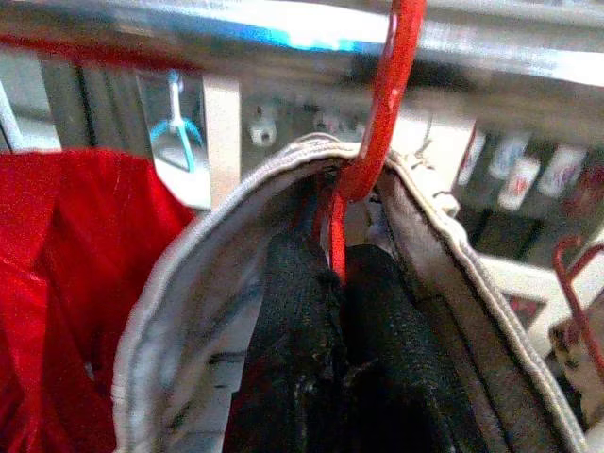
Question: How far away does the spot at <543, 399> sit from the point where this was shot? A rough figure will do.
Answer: 7 centimetres

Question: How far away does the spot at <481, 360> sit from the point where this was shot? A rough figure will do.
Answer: 7 centimetres

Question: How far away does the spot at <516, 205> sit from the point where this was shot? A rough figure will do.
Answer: 72 centimetres

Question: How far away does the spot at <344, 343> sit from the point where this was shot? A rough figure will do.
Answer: 7 centimetres

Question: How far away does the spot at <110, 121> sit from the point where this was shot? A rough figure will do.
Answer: 101 centimetres

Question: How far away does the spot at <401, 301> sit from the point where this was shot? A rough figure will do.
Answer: 7 centimetres

